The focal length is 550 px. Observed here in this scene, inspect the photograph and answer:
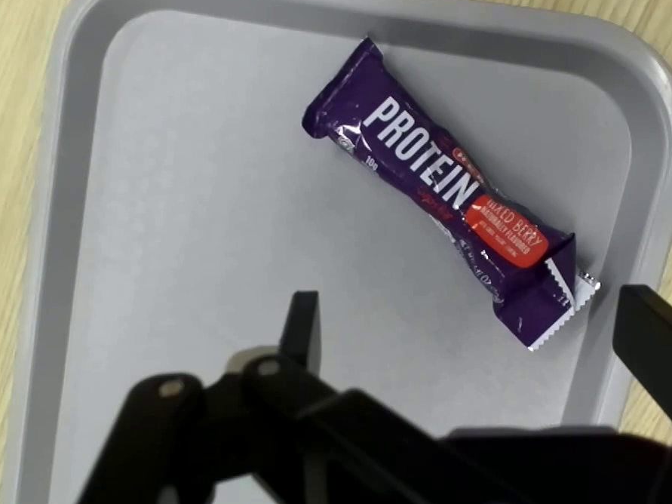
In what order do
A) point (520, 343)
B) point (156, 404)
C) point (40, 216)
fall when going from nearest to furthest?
point (156, 404) → point (520, 343) → point (40, 216)

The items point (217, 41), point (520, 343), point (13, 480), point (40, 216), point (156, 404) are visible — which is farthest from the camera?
point (13, 480)

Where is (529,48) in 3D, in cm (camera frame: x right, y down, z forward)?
(8.3, -8.7, 23.1)

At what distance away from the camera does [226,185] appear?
0.285 m

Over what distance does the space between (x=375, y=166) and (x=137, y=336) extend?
16.7 cm

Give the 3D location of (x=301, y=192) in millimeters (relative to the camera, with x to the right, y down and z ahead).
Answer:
(-17, -30, 275)

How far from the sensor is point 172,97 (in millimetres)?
288

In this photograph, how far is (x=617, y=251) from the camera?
0.235m

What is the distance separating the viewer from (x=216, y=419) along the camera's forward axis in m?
0.106

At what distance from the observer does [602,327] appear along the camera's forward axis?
238 mm

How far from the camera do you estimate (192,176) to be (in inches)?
11.40

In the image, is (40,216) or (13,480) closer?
(40,216)

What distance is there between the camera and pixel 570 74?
0.773ft

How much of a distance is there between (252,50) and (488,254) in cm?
15.2

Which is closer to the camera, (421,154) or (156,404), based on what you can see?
(156,404)

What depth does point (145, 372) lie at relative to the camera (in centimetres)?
31.1

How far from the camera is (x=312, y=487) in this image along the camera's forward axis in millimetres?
99

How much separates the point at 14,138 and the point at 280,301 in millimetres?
180

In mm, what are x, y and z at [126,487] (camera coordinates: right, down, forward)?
(-31, 35, 83)

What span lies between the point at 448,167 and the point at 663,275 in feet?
0.354

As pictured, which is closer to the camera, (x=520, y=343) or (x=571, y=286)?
(x=571, y=286)

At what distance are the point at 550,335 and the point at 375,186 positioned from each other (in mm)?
104

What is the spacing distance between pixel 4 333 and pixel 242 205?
0.567 ft
